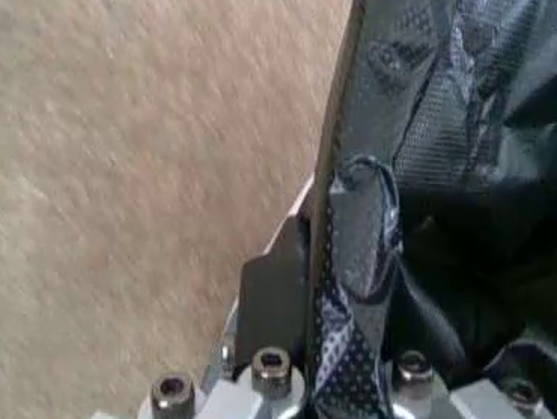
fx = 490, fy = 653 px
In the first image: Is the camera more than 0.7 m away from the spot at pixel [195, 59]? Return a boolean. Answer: false
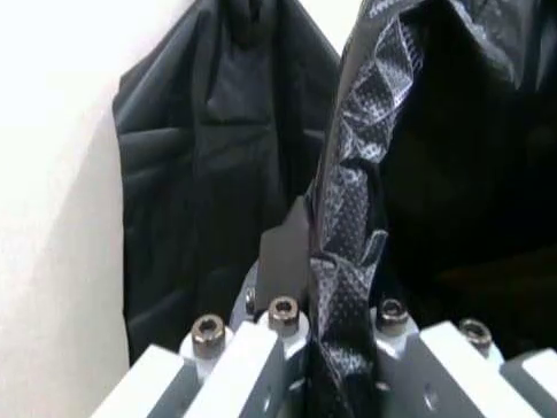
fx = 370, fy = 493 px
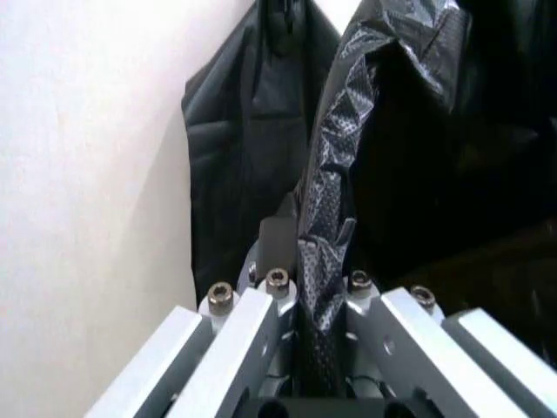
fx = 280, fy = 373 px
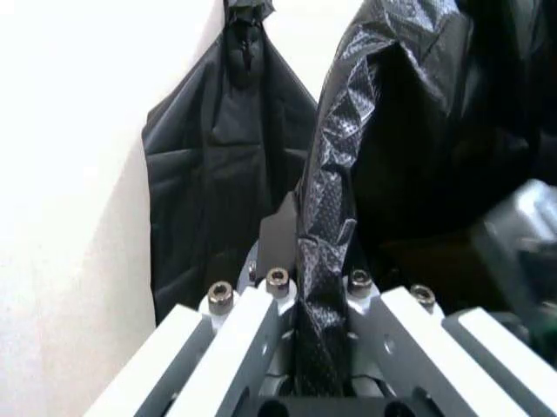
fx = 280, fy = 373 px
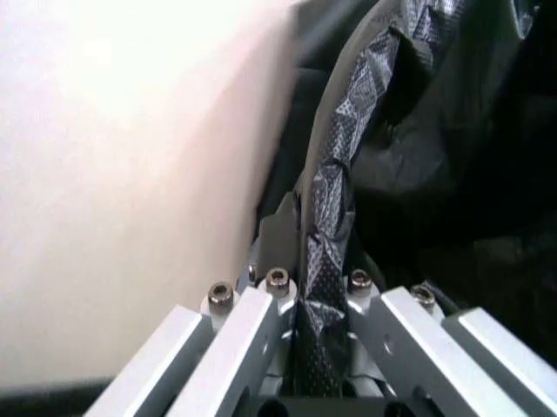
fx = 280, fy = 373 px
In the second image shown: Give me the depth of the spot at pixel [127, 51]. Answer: approximately 0.358 m
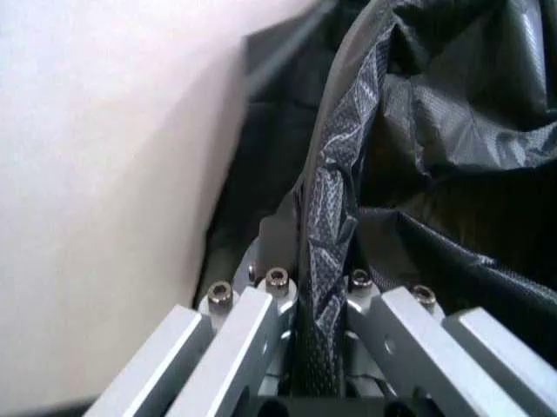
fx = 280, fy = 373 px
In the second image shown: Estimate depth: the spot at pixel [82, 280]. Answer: approximately 0.367 m
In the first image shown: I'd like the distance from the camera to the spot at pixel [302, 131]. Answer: approximately 0.377 m
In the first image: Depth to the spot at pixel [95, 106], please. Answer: approximately 0.317 m
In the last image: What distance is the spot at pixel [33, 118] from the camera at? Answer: approximately 0.252 m
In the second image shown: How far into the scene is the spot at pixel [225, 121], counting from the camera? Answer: approximately 0.387 m
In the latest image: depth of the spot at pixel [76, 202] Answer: approximately 0.298 m
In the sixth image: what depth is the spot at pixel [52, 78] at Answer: approximately 0.247 m
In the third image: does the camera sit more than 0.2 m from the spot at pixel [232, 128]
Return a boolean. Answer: true
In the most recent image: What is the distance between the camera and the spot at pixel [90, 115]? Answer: approximately 0.271 m
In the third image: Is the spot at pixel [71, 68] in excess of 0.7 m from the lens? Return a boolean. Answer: false
